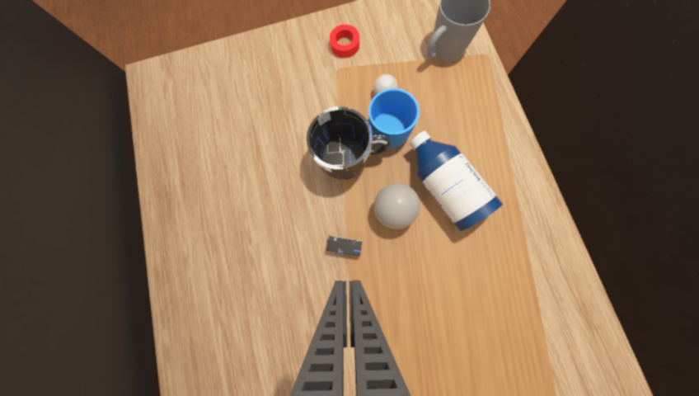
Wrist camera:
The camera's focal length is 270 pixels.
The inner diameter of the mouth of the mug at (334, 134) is 83 millimetres.
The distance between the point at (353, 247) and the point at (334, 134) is 185 millimetres.
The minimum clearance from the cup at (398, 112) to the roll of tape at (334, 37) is 122 millimetres.
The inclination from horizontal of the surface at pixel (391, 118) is 0 degrees.
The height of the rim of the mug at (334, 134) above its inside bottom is 78 millimetres.
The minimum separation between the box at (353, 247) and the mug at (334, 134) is 89 millimetres.
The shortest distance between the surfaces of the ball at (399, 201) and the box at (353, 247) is 39 millimetres.
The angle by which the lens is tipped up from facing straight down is 12 degrees.
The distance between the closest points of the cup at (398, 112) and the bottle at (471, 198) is 10 millimetres.
